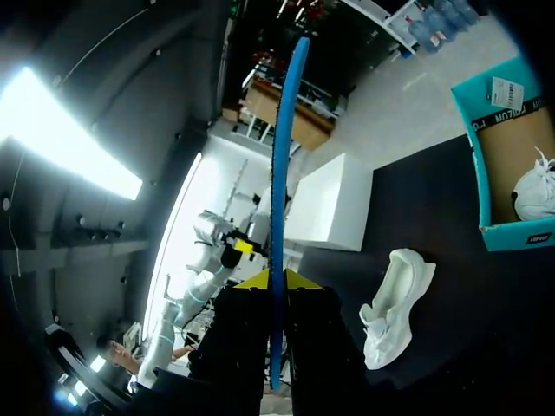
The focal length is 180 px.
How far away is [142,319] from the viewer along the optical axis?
3559 mm

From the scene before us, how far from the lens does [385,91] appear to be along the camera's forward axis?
1.856m

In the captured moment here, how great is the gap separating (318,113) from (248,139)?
2431 mm

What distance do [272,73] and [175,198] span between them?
3848 millimetres

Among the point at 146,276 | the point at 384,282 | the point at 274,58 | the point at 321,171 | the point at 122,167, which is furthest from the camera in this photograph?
the point at 146,276

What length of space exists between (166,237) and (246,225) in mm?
2769

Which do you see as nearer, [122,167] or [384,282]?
[384,282]

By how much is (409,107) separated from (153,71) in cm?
371.5

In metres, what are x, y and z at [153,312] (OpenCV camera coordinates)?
(-3.601, 3.111, 3.691)

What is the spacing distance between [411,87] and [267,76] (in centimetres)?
238.1

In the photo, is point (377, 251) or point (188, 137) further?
point (188, 137)

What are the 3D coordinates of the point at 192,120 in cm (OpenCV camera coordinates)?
(-258.8, -251.8, 462.6)

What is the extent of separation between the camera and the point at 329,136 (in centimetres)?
324.6

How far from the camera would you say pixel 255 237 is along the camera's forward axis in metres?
2.102

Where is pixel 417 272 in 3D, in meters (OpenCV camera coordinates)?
(0.268, 0.132, 0.262)

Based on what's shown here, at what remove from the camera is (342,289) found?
53.4cm

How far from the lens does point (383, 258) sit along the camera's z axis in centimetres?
43.5

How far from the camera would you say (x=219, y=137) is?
15.788 feet

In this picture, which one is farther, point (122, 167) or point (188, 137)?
point (188, 137)

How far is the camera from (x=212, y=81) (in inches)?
129.21

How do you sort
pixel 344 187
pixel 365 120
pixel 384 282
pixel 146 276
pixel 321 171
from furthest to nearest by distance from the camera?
pixel 146 276 → pixel 365 120 → pixel 321 171 → pixel 344 187 → pixel 384 282

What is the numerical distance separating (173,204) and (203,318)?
354.6 cm

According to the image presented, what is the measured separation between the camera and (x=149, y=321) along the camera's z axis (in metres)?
3.543
